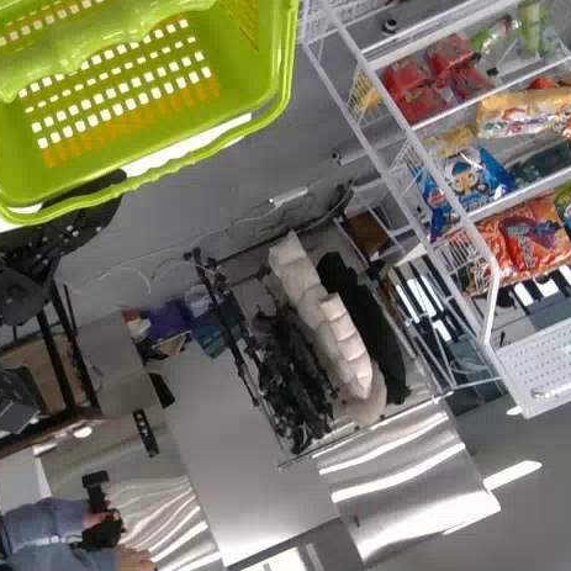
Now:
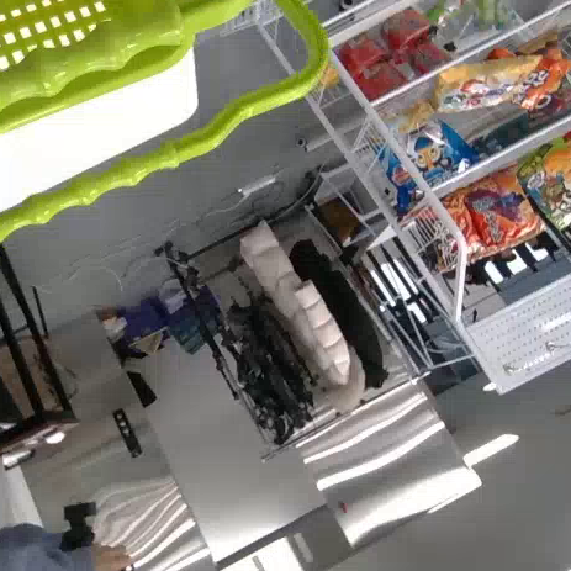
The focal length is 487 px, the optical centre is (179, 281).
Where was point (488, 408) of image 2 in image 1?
[511, 433]
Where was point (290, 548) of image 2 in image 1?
[300, 557]
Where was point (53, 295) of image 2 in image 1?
[83, 293]
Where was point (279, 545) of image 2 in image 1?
[290, 554]
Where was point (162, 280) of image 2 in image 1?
[189, 284]
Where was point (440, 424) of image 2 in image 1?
[461, 445]
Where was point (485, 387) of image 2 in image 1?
[509, 411]
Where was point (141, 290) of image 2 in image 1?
[167, 293]
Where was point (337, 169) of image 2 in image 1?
[368, 184]
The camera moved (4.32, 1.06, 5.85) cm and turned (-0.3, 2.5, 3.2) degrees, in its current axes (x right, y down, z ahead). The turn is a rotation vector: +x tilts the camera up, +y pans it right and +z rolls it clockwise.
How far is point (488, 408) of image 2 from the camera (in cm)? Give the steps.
In image 1: (511, 433)
Lens distortion: too large to triangulate
Depth by eye ≈ 600.3 cm
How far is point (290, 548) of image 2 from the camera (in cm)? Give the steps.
In image 1: (300, 557)
Lens distortion: small
Corrected for the turn = (300, 557) rotated by (0.3, -2.5, -3.2) degrees = (292, 544)
Parallax in y = 544 - 548 = -4 px, too small to triangulate
Depth by eye ≈ 335.4 cm
